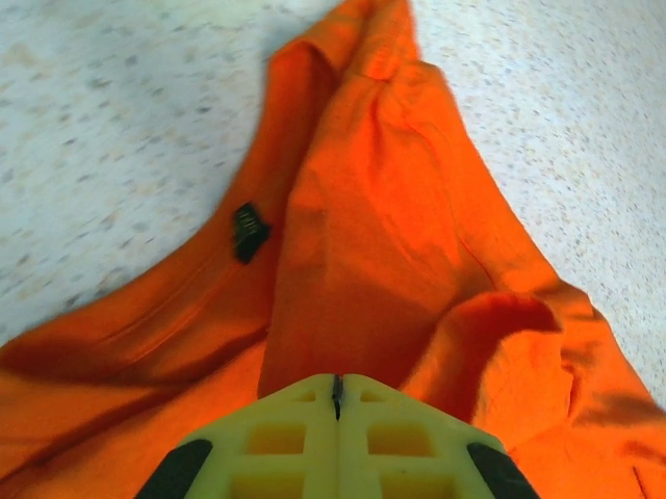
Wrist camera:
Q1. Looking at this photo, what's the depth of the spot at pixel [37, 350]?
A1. 117 millimetres.

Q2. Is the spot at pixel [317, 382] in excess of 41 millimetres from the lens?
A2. Yes.

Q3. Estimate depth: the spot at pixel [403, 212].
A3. 186 millimetres.

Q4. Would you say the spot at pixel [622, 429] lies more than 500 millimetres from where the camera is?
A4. No.

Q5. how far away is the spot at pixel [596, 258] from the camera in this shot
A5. 300 millimetres.

